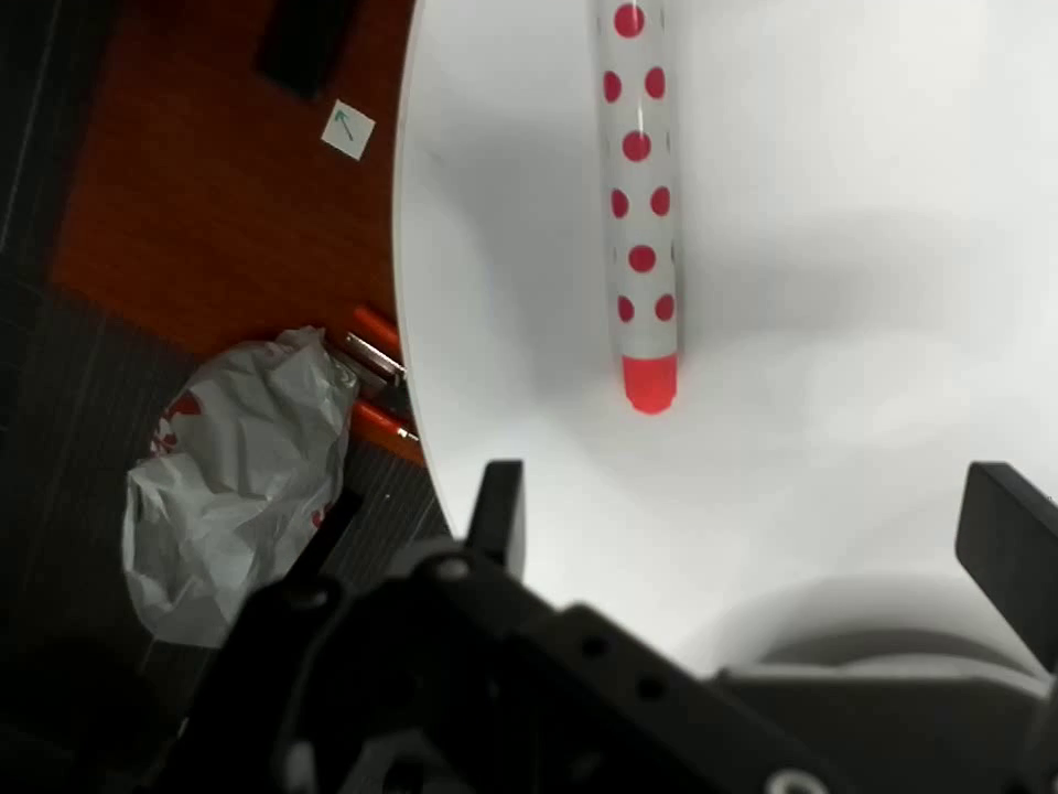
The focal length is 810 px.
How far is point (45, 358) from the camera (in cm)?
111.4
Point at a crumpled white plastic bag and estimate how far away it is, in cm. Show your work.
Pixel: (246, 486)
Opposite edges: (138, 616), (327, 350)
Span in the image = sqrt((327 - 138)**2 + (616 - 350)**2) = 326 px
Actual span ~ 36.9 cm
Distance from the camera = focal length * actual span / span in the image = 810 * 36.9 / 326 = 91.7 cm
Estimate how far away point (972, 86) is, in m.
0.214
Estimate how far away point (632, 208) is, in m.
0.226
